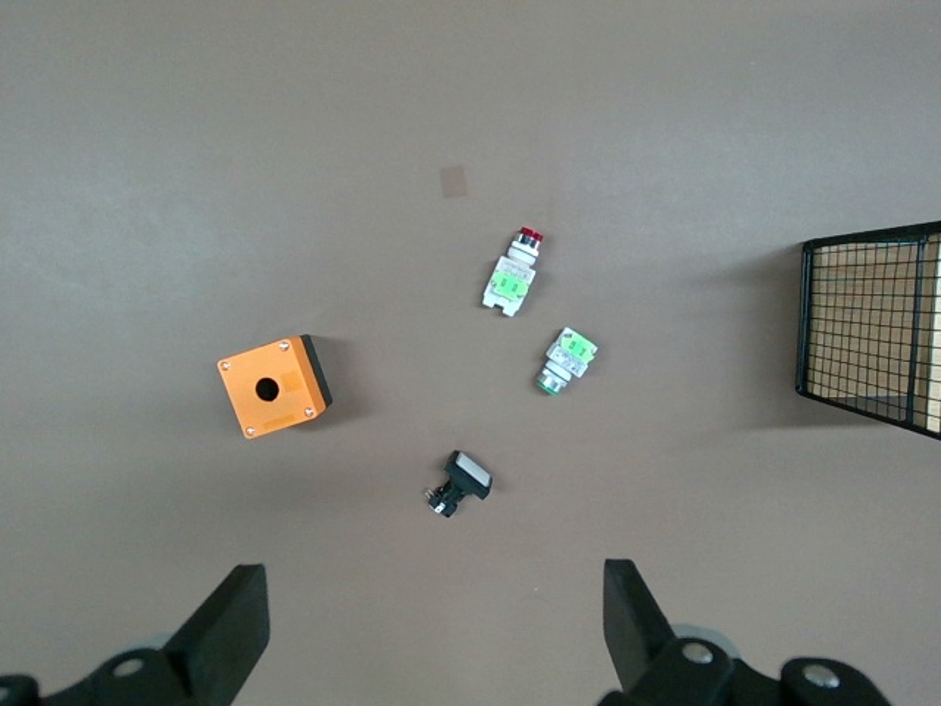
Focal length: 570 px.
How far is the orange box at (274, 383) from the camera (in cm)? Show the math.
Actual size ≈ 7.6 cm
Edge pixels: (262, 347), (290, 426)
Size in the image = √((290 - 262)² + (426 - 347)²) = 84 px
Distance = focal length · actual size / size in the image = 570 · 7.6 / 84 = 51.6 cm
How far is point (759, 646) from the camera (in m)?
0.625
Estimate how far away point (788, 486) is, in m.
0.601
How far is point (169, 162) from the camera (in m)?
0.549
